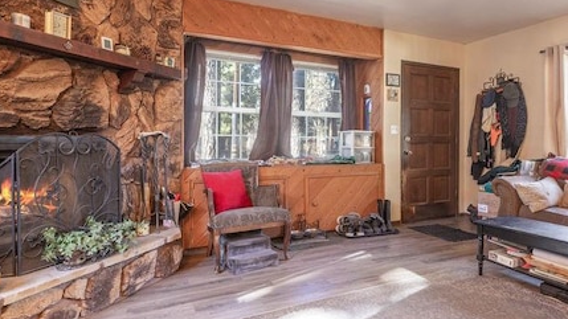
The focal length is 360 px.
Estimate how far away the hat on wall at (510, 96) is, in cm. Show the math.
Opposite edges: (510, 81), (510, 108)
Real size ≈ 36.0 cm
Size in the image = 108 - 81 = 27 px
Distance = focal length * real size / size in the image = 360 * 36.0 / 27 = 480.0 cm
